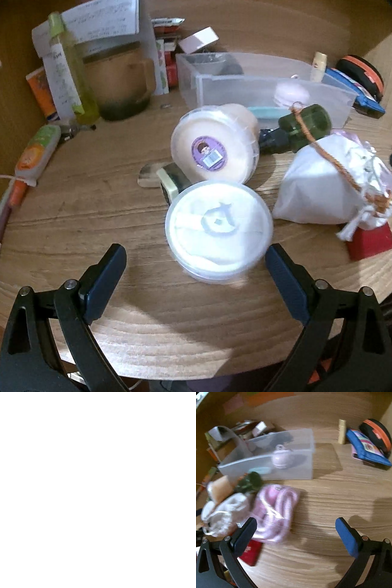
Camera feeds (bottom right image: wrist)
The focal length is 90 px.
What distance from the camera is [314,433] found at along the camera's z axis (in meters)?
0.333

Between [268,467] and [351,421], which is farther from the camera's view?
[351,421]

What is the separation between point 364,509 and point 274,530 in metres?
0.162

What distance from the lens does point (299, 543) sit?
0.414ft

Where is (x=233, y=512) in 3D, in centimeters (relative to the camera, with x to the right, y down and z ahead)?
(-9.5, 3.4, 12.1)

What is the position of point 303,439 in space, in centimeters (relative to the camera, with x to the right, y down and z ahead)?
(2.8, -16.3, 26.7)

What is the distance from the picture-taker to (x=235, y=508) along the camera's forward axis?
12.5 cm

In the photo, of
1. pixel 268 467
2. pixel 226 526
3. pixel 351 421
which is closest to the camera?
pixel 226 526

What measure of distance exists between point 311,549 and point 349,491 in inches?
5.19

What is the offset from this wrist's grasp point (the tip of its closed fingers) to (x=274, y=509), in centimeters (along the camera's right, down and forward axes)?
(-3.4, -1.0, 1.0)

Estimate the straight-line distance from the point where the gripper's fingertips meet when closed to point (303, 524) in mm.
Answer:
26

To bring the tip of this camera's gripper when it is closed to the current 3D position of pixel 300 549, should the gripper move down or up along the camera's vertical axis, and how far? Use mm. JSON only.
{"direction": "down", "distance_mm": 49}

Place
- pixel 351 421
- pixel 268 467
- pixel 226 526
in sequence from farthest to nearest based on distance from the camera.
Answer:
pixel 351 421 → pixel 268 467 → pixel 226 526

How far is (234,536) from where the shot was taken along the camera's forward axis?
6.1 centimetres

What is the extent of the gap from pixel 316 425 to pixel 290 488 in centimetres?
30.8

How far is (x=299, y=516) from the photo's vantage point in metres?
0.156

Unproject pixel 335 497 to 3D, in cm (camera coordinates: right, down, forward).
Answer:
(7.8, 1.3, 16.6)

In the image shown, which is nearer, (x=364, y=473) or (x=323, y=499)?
(x=323, y=499)

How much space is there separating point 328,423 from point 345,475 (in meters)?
0.246

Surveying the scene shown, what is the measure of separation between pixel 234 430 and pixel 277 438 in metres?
0.193

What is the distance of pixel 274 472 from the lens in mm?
201

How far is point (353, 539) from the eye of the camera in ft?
0.192

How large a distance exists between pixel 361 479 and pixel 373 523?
11.1 cm

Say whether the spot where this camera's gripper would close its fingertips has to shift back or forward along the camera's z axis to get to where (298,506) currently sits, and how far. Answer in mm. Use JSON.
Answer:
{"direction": "forward", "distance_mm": 39}

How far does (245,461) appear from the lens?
0.179 meters

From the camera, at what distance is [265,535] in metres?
0.116

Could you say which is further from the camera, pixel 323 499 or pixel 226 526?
pixel 323 499
